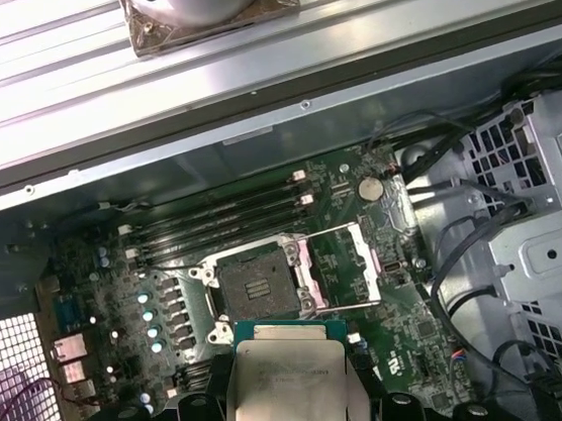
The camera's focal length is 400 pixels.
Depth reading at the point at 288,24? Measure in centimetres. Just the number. 38
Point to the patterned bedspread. not in the image
